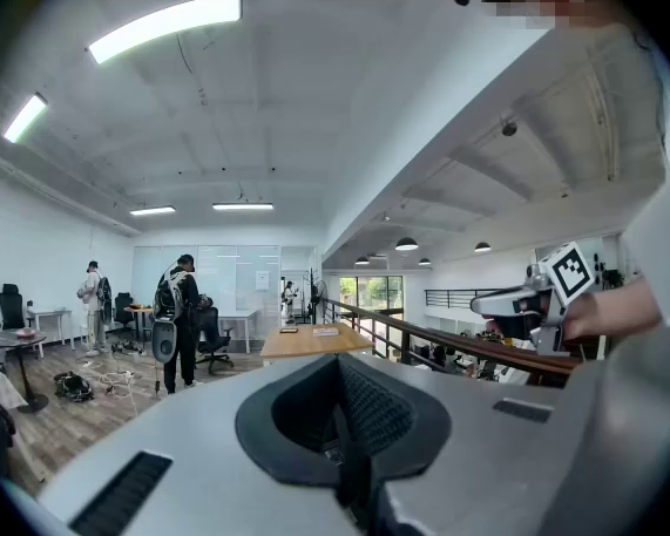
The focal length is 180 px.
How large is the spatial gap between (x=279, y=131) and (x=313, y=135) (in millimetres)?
561

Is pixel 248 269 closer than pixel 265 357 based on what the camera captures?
No

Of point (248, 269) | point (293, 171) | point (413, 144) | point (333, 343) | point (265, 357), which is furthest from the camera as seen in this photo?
point (248, 269)

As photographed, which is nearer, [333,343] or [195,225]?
[333,343]

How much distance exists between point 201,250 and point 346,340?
4.263 metres

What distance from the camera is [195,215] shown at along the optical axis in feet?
12.638

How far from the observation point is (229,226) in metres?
4.100

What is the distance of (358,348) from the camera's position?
148.0cm

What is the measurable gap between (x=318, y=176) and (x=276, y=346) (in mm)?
3542

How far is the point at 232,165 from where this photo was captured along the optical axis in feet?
9.970

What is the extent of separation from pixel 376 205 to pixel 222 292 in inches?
156.56

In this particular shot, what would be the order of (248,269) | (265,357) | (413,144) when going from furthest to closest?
1. (248,269)
2. (265,357)
3. (413,144)

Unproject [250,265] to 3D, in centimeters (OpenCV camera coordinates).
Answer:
(-209.1, -6.5, 415.0)

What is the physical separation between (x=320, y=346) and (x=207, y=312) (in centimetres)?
190.1

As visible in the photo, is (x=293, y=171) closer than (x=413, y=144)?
No

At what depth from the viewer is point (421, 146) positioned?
0.953 m

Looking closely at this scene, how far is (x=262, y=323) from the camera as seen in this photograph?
13.254 ft

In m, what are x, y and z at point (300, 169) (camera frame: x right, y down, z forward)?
(-0.716, -2.073, 3.424)

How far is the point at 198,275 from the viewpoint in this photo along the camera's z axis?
3756mm

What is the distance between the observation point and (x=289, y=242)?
4489 mm

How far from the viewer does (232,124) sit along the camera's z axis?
2113 millimetres

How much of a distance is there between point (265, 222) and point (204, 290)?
229.6 centimetres

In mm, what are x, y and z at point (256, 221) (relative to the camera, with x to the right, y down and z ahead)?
(-2032, -1222, 4305)
